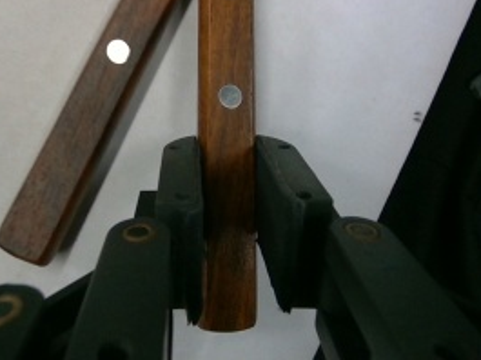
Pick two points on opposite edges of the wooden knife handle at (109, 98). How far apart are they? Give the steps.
True size ≈ 1.5 cm
Edges: (78, 82), (129, 109)
Apparent size = sqrt((129 - 78)^2 + (109 - 82)^2) = 58 px
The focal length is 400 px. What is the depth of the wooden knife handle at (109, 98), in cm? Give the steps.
Distance from the camera = focal length * true size / apparent size = 400 * 1.5 / 58 = 10.3 cm
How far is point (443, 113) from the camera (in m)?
0.167
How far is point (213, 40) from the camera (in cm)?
9.3
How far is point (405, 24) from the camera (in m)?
0.113
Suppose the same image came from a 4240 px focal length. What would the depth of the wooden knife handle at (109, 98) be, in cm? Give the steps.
Distance from the camera = focal length * true size / apparent size = 4240 * 1.5 / 58 = 109.7 cm
